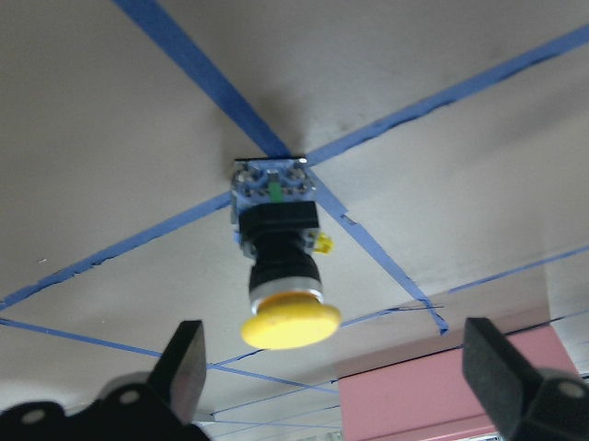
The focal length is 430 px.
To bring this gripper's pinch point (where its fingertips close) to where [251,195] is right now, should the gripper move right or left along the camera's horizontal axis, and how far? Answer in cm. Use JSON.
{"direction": "left", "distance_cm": 3.2}

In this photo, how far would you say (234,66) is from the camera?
0.149 m

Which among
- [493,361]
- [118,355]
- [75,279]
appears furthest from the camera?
[118,355]

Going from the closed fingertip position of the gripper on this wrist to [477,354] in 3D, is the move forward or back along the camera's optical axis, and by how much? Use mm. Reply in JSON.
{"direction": "back", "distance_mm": 29}

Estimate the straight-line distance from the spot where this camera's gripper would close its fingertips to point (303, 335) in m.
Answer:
0.016

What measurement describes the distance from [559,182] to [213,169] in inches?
7.67

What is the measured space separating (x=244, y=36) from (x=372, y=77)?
0.051 m

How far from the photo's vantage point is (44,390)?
466 mm

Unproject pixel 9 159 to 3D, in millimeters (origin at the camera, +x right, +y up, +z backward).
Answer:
(-117, 24, -171)

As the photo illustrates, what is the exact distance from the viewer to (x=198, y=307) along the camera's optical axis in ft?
1.076

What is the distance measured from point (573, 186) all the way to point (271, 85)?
0.200 metres

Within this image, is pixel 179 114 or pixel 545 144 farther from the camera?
pixel 545 144

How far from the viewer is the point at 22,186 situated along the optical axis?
7.34 inches

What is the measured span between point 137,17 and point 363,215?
157mm

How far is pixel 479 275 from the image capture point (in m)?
0.356

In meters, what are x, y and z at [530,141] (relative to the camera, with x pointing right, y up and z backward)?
(0.112, 0.038, -0.210)

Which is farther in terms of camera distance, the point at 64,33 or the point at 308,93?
the point at 308,93

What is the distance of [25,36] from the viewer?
0.423 ft

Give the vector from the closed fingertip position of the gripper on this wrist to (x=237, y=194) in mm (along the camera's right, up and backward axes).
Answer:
(-39, 49, -23)

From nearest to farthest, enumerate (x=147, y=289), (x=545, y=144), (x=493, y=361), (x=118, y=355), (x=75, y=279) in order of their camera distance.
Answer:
(x=493, y=361) < (x=545, y=144) < (x=75, y=279) < (x=147, y=289) < (x=118, y=355)

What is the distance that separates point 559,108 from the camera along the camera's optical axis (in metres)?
0.192

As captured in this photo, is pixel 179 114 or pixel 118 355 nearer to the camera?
pixel 179 114

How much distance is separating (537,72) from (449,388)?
48.8 centimetres

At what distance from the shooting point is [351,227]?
25.7 cm

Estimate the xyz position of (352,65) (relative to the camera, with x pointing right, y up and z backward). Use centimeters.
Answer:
(1.8, 5.6, -15.6)

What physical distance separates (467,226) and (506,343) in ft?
0.550

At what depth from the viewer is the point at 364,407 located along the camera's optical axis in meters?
0.591
